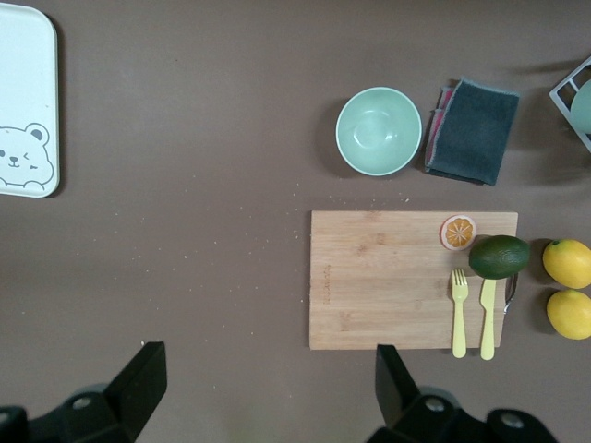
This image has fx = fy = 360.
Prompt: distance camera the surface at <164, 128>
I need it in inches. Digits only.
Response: 21.1

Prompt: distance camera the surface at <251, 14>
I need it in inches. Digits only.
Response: 20.0

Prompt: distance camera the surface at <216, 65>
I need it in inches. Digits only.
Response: 20.5

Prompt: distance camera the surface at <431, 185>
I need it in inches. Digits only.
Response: 22.1

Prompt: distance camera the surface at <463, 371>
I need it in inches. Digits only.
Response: 24.7

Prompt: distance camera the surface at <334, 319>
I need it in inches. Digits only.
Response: 23.2

